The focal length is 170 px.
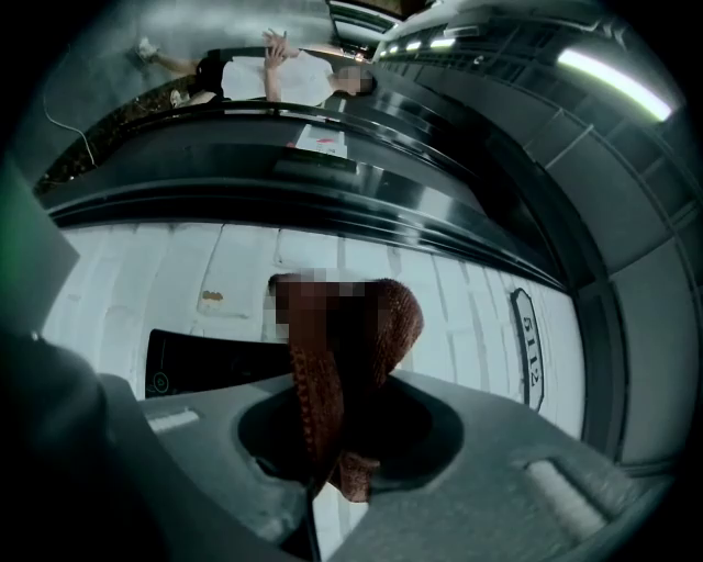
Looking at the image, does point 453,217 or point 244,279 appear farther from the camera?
point 453,217

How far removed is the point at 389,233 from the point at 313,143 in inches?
28.22

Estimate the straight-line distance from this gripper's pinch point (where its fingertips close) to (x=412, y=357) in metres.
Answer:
0.085

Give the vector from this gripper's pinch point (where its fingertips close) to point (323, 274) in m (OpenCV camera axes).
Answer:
(-0.021, -0.058, 0.050)

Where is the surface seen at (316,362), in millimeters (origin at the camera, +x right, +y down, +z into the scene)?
(-15, 36, 67)

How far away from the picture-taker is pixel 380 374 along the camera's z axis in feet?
0.239

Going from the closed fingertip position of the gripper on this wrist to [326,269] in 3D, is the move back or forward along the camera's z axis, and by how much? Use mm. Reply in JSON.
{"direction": "forward", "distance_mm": 54}

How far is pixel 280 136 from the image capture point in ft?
1.850

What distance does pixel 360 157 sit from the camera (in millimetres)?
643

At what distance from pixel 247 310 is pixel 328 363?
0.309 ft

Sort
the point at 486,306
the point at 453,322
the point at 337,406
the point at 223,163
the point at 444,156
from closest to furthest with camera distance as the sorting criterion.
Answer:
the point at 337,406 → the point at 223,163 → the point at 453,322 → the point at 486,306 → the point at 444,156

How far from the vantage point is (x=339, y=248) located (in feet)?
0.572

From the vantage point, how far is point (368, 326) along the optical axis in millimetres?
74

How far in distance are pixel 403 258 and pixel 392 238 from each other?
28mm

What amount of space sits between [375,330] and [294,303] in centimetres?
3.9

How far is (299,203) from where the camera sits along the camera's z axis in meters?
0.151

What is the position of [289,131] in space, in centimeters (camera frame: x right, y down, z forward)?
(-29.7, -70.7, 60.0)

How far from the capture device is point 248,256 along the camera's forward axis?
0.141 meters

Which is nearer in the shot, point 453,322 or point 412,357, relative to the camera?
point 412,357

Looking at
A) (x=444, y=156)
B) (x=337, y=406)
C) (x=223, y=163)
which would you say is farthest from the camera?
(x=444, y=156)

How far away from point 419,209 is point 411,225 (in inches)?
0.87

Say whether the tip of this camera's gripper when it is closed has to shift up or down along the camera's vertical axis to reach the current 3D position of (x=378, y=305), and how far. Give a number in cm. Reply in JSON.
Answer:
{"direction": "up", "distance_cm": 4.1}

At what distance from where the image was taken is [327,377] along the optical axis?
6.7cm

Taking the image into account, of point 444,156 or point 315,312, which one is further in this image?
point 444,156

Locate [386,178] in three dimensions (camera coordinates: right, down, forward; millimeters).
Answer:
(42, -128, 187)

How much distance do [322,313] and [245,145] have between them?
0.718ft

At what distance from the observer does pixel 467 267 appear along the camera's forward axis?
0.778 feet
